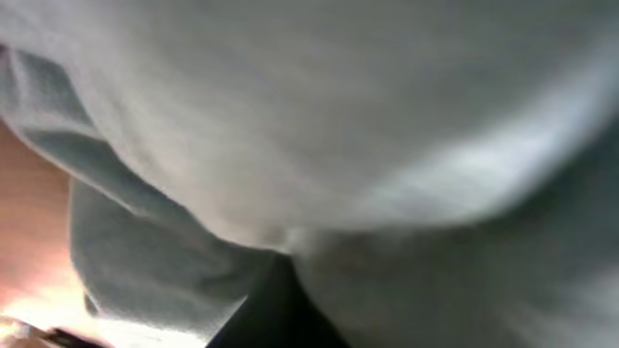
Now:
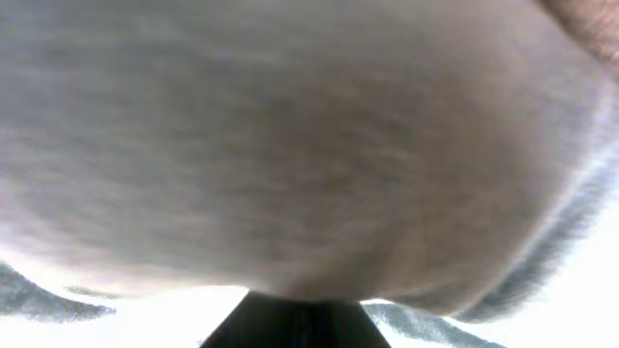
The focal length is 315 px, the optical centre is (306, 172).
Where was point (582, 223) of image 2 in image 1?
out of view
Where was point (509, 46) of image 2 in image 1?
out of view
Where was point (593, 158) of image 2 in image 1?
out of view
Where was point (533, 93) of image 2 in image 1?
out of view
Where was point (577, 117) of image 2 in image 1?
out of view
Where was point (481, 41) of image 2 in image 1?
out of view
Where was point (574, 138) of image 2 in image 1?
out of view
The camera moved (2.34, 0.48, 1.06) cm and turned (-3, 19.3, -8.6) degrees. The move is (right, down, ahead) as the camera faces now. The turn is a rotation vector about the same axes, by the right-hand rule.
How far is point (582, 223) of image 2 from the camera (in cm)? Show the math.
Same point in image 1: out of view, so can't triangulate
Depth ~ 8.8 cm
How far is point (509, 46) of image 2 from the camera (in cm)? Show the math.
Same point in image 1: out of view, so can't triangulate
Depth ~ 6.2 cm
